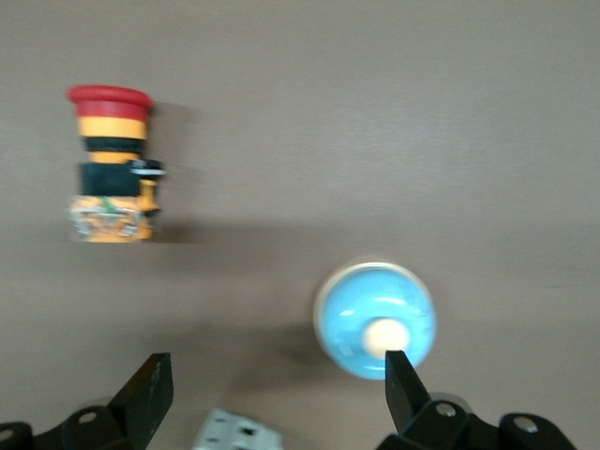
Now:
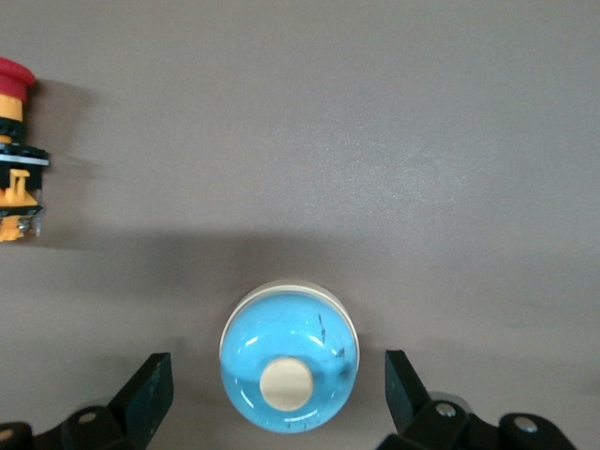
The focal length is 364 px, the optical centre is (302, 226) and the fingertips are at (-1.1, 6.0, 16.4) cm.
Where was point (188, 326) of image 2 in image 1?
[286, 301]
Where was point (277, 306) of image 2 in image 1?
[366, 280]
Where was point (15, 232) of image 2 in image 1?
[148, 232]
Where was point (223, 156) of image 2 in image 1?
[306, 157]
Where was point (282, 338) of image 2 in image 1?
[374, 305]
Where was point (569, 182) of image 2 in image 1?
out of view
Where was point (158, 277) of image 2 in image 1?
[259, 262]
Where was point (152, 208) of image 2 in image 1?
[249, 205]
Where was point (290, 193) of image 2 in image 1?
[366, 186]
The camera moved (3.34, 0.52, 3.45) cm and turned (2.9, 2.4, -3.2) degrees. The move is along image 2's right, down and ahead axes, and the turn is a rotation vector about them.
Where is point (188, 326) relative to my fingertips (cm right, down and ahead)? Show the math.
In image 1: (286, 301)
Lens distortion: small
Corrected for the turn = (286, 301) rotated by (-2.9, -2.4, 3.2) degrees = (266, 319)
Shift in x = 266 - 188 = 78 px
Pixels from centre = 266 - 302 = -36 px
Depth = (focal length · move right - pixels from centre · move ahead) / shift = (364 · 3.34 - (-36) · 3.45) / 78 = (1215.76 - (-124.2)) / 78 = 1339.96 / 78 = 17.2 cm
Right of the camera = (x - centre x) · depth / focal length = (188 - 302) · 17.2 / 364 = -5.4 cm
Down from the camera = (y - centre y) · depth / focal length = (326 - 226) · 17.2 / 364 = 4.7 cm
From the fingertips = (right, down, depth) - fingertips = (-5.4, 4.7, 17.2) - (-1.1, 6.0, 16.4) = (-4.3, -1.3, 0.8) cm
Between the fingers? maybe
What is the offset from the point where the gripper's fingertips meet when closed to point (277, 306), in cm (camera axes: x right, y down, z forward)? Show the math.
In image 1: (366, 280)
Lens distortion: small
Corrected for the turn = (366, 280) rotated by (-2.9, -2.4, 3.2) degrees = (347, 302)
Shift in x = 347 - 277 = 70 px
Pixels from centre = 347 - 302 = 45 px
Depth = (focal length · move right - pixels from centre · move ahead) / shift = (364 · 3.34 - 45 · 3.45) / 70 = (1215.76 - 155.25) / 70 = 1060.51 / 70 = 15.2 cm
Right of the camera = (x - centre x) · depth / focal length = (277 - 302) · 15.2 / 364 = -1.0 cm
Down from the camera = (y - centre y) · depth / focal length = (306 - 226) · 15.2 / 364 = 3.3 cm
From the fingertips = (right, down, depth) - fingertips = (-1.0, 3.3, 15.2) - (-1.1, 6.0, 16.4) = (0.1, -2.7, -1.2) cm
Between the fingers? no
